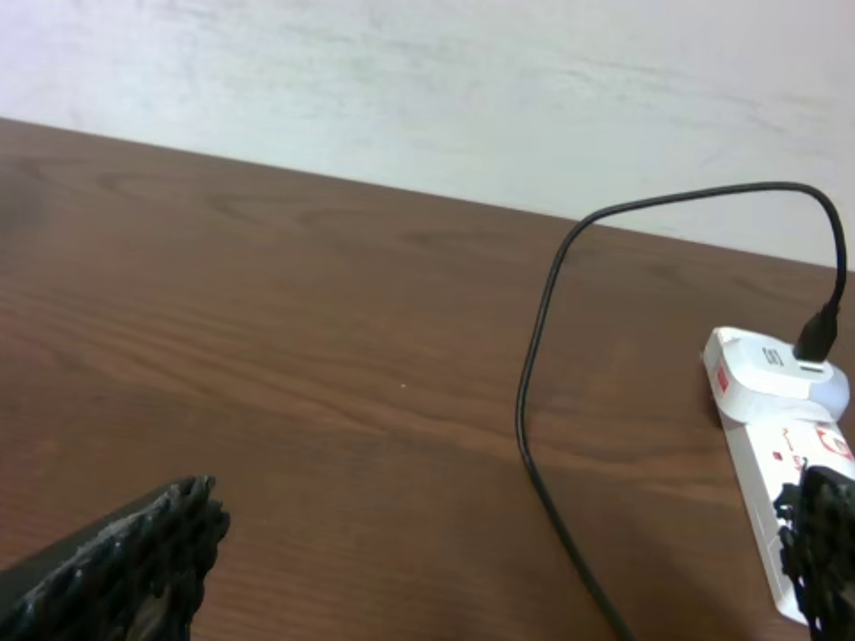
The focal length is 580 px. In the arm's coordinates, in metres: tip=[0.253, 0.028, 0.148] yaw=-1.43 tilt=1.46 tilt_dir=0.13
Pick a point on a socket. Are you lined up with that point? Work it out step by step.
Socket: at (777, 369)
Spot straight below the gripper: below the picture
Offset right in the picture: about 0.169 m
Offset up in the picture: about 0.198 m
Picture right, in the arm's axes = (cos(yaw), sin(yaw)) = (cos(-1.43), sin(-1.43)) = (0.140, -0.990)
Picture up, in the arm's axes = (-sin(yaw), cos(yaw)) = (0.990, 0.140)
Move = offset right * picture right + offset up * picture up = 0.169 * (0.140, -0.990) + 0.198 * (0.990, 0.140) = (0.220, -0.140) m
Target = tip + move = (0.253, 0.028) + (0.220, -0.140) = (0.473, -0.112) m
Length of the move = sqrt(0.220^2 + (-0.140)^2) = 0.261 m
Lined up (within 0.02 m)? 0.261 >= 0.02, so no
